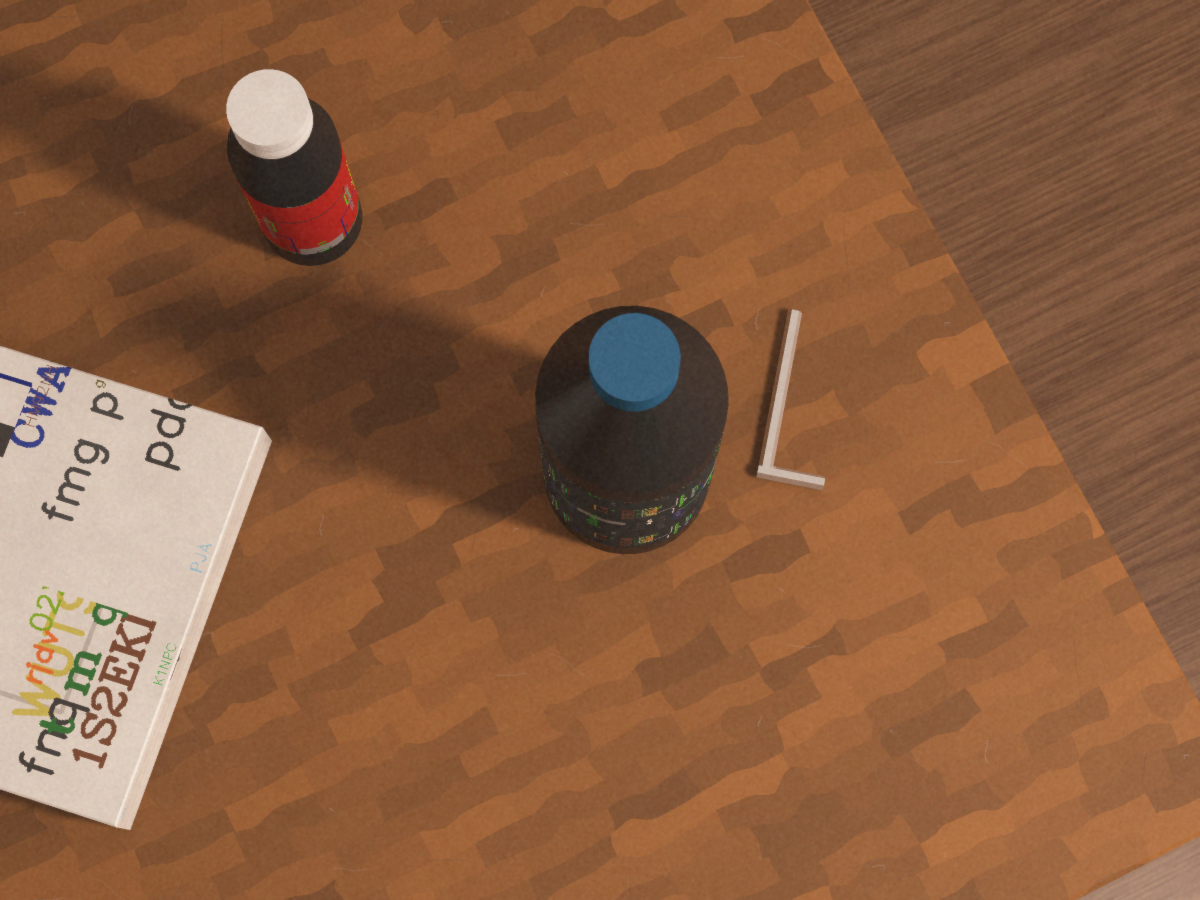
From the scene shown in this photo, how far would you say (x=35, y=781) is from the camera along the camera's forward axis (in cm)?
75.6

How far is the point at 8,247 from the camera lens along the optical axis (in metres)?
0.833

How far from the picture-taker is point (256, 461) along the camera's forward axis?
2.614 feet

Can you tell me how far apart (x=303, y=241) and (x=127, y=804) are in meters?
0.233

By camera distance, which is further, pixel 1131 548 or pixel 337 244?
pixel 1131 548

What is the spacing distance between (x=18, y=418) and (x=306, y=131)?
174 mm

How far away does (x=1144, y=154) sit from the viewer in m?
1.852

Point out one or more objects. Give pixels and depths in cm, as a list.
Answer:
- bottle (629,427): 66.5 cm

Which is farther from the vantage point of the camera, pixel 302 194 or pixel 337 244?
pixel 337 244

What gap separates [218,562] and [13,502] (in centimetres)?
8.4

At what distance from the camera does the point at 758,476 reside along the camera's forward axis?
0.807m

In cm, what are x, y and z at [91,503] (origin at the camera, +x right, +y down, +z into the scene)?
(-20.1, 2.1, 78.1)

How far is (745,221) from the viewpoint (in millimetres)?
836

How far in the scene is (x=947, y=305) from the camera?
2.714ft

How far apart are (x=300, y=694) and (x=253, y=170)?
209 mm

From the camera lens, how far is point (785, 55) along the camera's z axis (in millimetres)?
853

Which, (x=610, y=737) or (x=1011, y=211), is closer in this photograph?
(x=610, y=737)

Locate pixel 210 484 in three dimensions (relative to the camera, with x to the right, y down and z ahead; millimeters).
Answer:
(-155, 14, 783)
